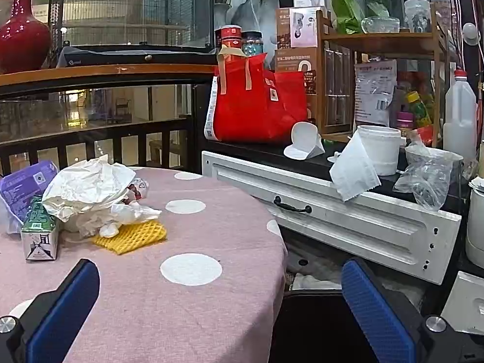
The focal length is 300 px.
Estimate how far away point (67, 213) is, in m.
0.35
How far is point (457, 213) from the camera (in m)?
0.42
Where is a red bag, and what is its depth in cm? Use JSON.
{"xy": [260, 104], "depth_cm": 80.9}
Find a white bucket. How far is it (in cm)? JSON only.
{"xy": [382, 141], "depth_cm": 55.2}
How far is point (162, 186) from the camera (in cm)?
64.8
